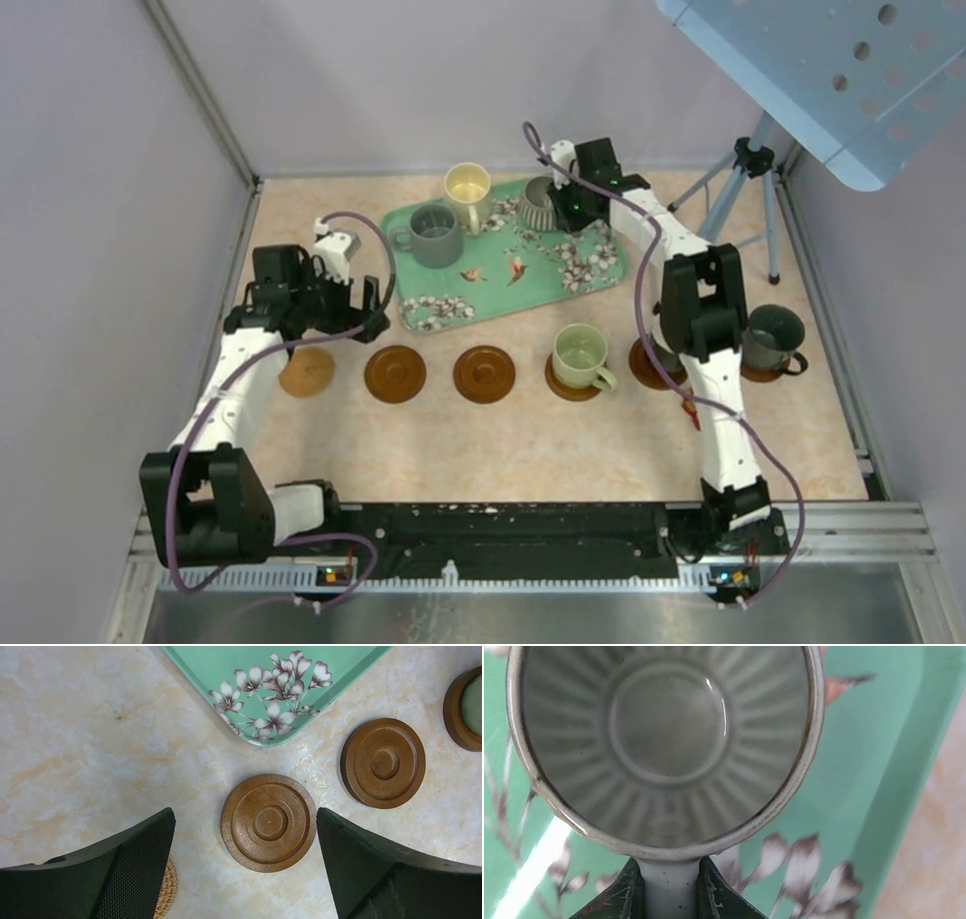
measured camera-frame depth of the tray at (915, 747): 189 millimeters
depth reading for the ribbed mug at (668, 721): 139 millimeters
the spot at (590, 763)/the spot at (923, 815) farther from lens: the spot at (923, 815)
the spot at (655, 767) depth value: 138 millimeters
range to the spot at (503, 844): 164 millimeters
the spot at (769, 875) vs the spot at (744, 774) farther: the spot at (769, 875)
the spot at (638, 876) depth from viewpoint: 112 millimeters
